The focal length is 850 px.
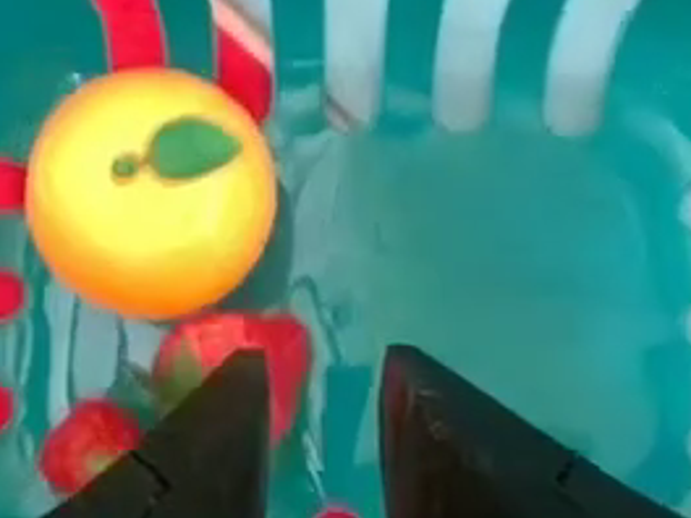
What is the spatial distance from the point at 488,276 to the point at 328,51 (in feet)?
0.214

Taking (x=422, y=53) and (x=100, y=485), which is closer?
(x=100, y=485)

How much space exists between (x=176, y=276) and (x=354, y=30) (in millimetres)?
74

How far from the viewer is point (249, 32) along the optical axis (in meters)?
0.196

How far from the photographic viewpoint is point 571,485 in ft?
0.233

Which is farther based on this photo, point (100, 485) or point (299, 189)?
point (299, 189)

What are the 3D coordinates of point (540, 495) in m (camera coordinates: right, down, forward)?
(0.015, 0.018, 0.069)

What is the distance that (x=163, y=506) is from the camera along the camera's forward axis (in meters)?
0.063

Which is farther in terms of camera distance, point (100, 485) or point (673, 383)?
point (673, 383)

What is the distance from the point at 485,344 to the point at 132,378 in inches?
3.26

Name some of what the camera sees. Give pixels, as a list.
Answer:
- red strawberry (286, 351)

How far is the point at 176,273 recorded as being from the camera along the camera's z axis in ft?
0.535

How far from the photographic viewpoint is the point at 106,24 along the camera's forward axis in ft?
0.613

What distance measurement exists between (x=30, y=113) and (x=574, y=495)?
0.168 meters

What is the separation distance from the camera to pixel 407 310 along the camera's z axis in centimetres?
20.3

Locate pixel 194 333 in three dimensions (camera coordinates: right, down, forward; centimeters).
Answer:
(-3.5, 1.7, 19.2)

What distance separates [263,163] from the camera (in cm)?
16.8

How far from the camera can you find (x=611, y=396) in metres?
0.200
